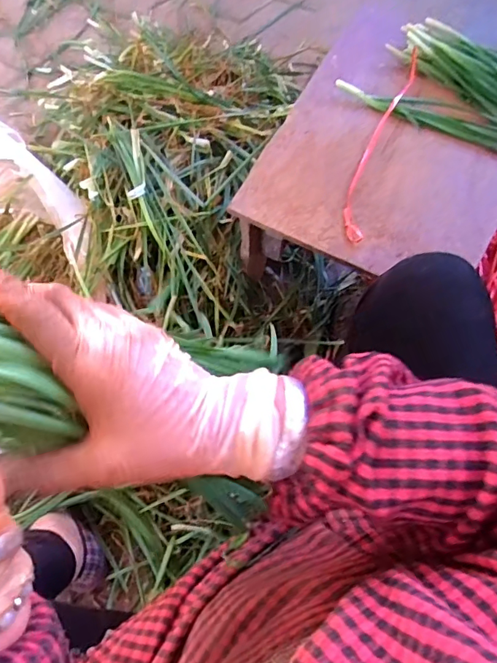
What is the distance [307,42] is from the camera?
123.3 cm

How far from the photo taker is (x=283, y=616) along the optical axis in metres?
0.31

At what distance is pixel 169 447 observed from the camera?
0.25 m

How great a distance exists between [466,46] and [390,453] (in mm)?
733

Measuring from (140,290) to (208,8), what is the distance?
929mm

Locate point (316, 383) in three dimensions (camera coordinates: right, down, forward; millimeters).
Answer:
(38, 29, 268)

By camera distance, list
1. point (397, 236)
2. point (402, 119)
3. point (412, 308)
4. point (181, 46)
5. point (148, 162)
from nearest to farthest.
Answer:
1. point (412, 308)
2. point (397, 236)
3. point (402, 119)
4. point (148, 162)
5. point (181, 46)

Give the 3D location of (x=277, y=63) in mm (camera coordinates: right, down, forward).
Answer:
(73, -672, 1199)

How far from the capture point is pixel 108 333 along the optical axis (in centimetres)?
26.5

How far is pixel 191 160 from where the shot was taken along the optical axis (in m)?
0.82

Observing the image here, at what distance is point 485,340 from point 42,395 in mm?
393

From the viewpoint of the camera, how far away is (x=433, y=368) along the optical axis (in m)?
0.49

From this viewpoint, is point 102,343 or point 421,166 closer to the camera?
point 102,343

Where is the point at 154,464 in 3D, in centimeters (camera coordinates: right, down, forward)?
(-4.9, 6.9, 25.0)

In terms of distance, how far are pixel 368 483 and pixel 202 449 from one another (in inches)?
3.52

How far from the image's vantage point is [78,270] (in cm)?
75.9

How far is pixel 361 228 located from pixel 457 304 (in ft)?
0.72

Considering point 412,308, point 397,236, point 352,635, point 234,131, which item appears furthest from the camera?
point 234,131

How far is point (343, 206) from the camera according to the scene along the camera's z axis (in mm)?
634

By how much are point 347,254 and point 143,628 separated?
46.1 centimetres

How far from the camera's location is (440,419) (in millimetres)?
263

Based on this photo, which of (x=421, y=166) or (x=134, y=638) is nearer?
(x=134, y=638)
